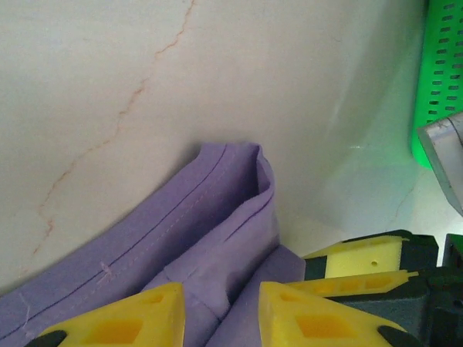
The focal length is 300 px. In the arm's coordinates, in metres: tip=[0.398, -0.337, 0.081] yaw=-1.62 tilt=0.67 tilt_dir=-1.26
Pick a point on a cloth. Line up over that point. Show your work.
Cloth: pixel (210, 220)
Going straight down, the gripper lands at: (148, 241)
Gap right in the picture ≈ 0.033 m
Gap up in the picture ≈ 0.003 m
Picture right, in the arm's axes = (cos(yaw), sin(yaw)) = (cos(-1.62), sin(-1.62)) = (-0.049, -0.999)
Picture up, in the arm's axes = (-sin(yaw), cos(yaw)) = (0.999, -0.049)
Move = gap right × picture right + gap up × picture up = 0.033 × (-0.049, -0.999) + 0.003 × (0.999, -0.049) = (0.001, -0.033) m
Goal = tip + move = (0.398, -0.337) + (0.001, -0.033) = (0.399, -0.370) m
Length of the move = √(0.001² + (-0.033)²) = 0.033 m
Lined up to begin with (within 0.02 m)? 0.033 ≥ 0.02, so no
